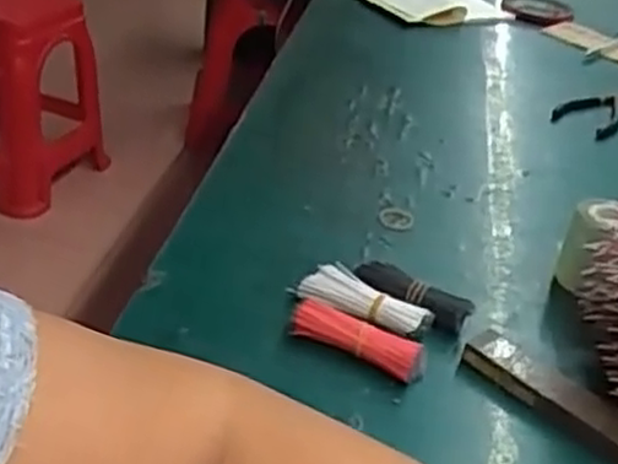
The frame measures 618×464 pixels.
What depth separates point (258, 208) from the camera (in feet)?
2.361

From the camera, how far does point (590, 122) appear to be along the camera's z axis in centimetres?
98.5

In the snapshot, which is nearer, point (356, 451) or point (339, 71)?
point (356, 451)

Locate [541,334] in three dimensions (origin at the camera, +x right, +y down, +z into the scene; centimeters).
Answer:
(16.6, 7.3, 62.2)

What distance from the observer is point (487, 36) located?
1.207 meters

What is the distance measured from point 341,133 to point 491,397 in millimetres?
379

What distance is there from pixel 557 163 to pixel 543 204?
0.095 meters

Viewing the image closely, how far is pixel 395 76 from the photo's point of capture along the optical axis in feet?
3.417

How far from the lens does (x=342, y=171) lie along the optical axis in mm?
780

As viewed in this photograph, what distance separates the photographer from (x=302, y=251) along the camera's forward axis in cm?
67.4

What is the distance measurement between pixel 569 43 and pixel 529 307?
27.21 inches

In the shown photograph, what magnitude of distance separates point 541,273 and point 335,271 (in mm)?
184

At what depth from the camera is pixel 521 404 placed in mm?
556

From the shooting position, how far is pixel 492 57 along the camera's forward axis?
45.44 inches

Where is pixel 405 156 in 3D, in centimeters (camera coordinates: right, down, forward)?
(9.4, -7.4, 84.8)

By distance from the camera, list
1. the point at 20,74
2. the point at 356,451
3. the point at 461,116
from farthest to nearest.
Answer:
the point at 20,74
the point at 461,116
the point at 356,451

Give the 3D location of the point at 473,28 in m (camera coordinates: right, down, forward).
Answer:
(0.234, -0.288, 1.227)

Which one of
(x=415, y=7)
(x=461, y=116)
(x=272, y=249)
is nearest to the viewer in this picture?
(x=272, y=249)

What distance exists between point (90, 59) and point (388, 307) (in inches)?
63.95

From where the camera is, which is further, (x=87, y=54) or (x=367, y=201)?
(x=87, y=54)

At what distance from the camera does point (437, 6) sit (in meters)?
1.258

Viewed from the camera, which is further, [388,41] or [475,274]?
[388,41]

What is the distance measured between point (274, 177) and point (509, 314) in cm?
24.5
